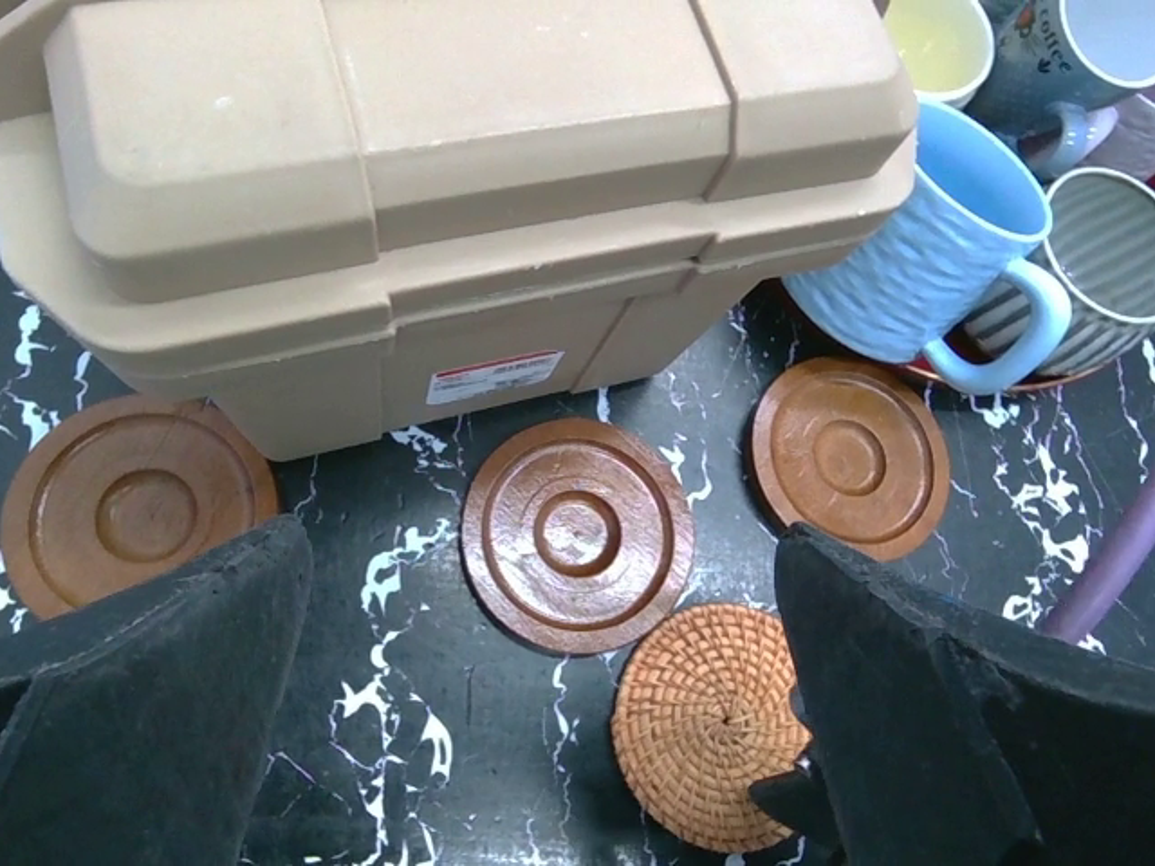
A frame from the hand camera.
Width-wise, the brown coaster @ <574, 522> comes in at 109 millimetres.
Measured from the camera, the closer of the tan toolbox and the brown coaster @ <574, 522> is the tan toolbox.
